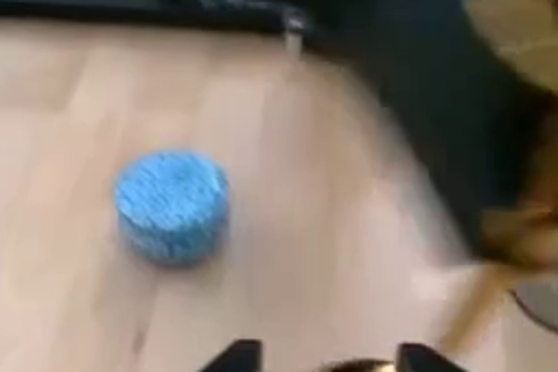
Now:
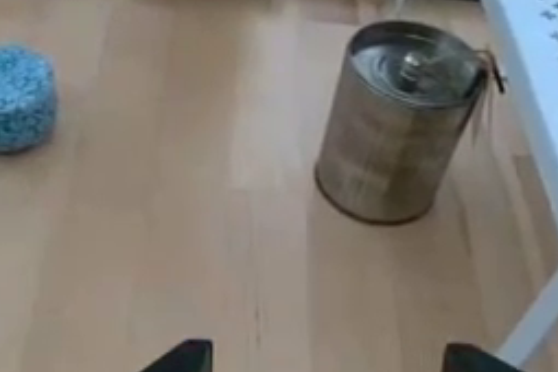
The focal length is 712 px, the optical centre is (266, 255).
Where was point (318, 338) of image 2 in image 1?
out of view
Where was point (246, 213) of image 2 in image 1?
[435, 330]
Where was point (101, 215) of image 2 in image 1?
[282, 336]
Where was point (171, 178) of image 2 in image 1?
[350, 289]
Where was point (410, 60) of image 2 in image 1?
out of view
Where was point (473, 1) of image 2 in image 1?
out of view
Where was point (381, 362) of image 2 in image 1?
out of view
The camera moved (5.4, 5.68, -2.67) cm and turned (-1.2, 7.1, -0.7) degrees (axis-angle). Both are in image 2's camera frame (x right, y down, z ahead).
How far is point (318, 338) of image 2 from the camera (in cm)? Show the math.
Same point in image 1: out of view, so can't triangulate
Depth by eye: about 36.3 cm
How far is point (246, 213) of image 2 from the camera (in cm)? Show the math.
Same point in image 1: (435, 330)
Lens distortion: small
With the camera's turn undone = (435, 330) rotated by (1.2, -7.1, 0.7) degrees = (343, 315)
Disparity in y = 315 - 213 = 102 px
Pixels from centre = 315 - 255 = 60 px
Depth = (focal length * move down - pixels from centre * move ahead) / disparity = (712 * 5.68 - 60 * (-2.67)) / 102 = (4044.16 - (-160.2)) / 102 = 4204.36 / 102 = 41.2 cm
